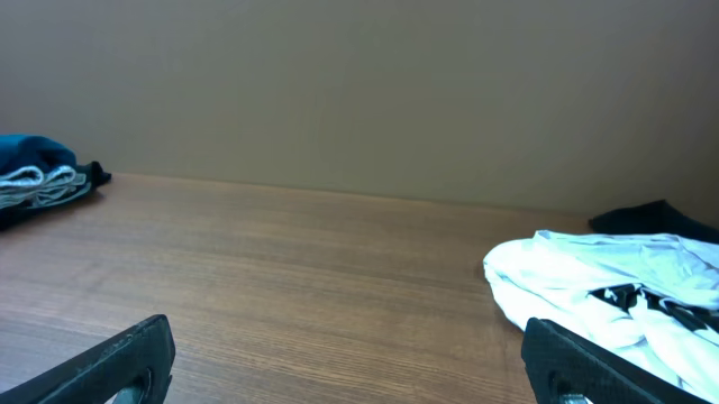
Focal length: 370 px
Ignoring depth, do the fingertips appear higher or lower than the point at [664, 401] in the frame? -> Higher
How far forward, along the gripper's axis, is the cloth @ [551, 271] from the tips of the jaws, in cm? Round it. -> About 28 centimeters
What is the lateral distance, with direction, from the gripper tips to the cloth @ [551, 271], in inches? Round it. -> 9 inches right
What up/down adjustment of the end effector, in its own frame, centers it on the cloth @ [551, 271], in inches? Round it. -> 7 inches down
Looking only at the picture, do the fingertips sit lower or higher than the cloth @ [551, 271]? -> Lower
